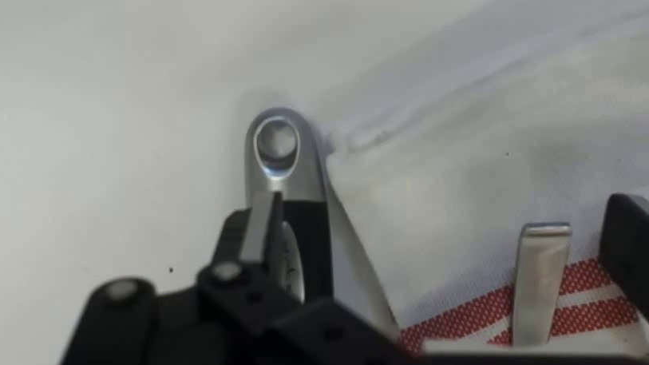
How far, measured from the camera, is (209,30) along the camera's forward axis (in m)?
0.215

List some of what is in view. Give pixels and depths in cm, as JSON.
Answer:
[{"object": "spoon", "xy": [540, 290], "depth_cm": 18.9}, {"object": "folded white cloth", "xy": [561, 162], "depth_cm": 19.4}]

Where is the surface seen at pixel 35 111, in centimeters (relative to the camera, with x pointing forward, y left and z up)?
(22.7, 11.2, 2.8)

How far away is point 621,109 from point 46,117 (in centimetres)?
20.7

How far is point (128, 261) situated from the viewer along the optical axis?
239 millimetres

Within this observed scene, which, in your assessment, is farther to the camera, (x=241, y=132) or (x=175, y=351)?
(x=241, y=132)

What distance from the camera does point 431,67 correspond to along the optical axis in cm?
21.3

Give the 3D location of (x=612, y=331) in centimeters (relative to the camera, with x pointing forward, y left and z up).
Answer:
(18.8, -9.1, -4.7)

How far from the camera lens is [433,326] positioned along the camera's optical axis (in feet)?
0.687

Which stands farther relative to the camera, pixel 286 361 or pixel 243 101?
pixel 243 101

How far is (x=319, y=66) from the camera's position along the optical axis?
0.215 m

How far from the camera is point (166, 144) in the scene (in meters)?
0.226

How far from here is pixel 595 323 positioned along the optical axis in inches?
7.43

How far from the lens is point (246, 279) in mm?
117

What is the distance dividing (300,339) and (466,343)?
12.5cm

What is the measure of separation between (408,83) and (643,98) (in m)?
0.078

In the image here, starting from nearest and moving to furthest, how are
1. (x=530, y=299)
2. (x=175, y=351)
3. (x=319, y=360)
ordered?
1. (x=319, y=360)
2. (x=175, y=351)
3. (x=530, y=299)

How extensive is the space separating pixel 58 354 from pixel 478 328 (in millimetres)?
172
